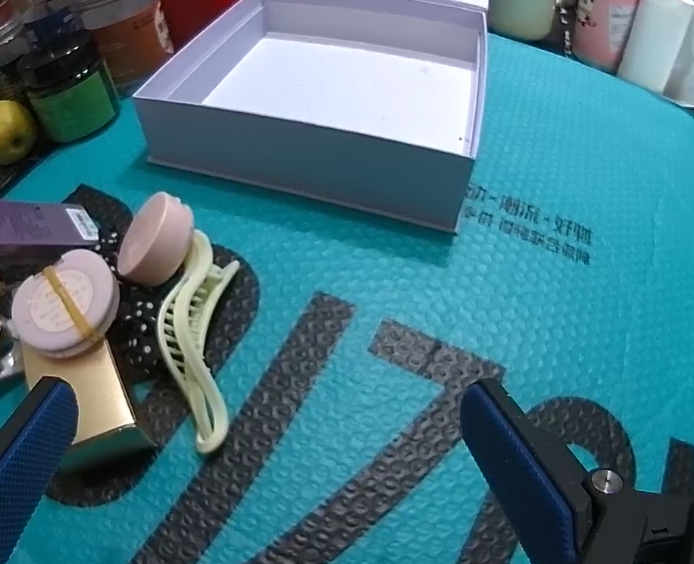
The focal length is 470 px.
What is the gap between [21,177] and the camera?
307mm

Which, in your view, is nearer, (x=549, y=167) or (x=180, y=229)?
(x=180, y=229)

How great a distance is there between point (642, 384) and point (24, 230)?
36.4 centimetres

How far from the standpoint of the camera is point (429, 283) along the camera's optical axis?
260 mm

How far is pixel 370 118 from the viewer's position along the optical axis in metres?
0.344

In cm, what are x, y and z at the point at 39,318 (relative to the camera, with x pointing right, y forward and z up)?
(-13.8, 17.9, -1.9)

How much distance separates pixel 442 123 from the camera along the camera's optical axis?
0.343 m

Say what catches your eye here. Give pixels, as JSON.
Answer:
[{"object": "paper roll", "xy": [658, 36]}]

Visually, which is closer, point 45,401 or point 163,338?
point 45,401

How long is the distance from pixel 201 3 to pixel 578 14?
0.410 meters

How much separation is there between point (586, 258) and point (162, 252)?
253 mm

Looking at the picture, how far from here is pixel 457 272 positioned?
0.872 feet

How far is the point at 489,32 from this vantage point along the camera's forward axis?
18.07 inches

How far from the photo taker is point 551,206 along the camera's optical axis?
301 mm

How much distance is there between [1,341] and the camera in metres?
0.196

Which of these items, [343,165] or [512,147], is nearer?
[343,165]

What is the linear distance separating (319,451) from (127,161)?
25.0 cm

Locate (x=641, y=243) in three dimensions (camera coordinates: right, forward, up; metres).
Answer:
(0.211, 0.284, 0.022)
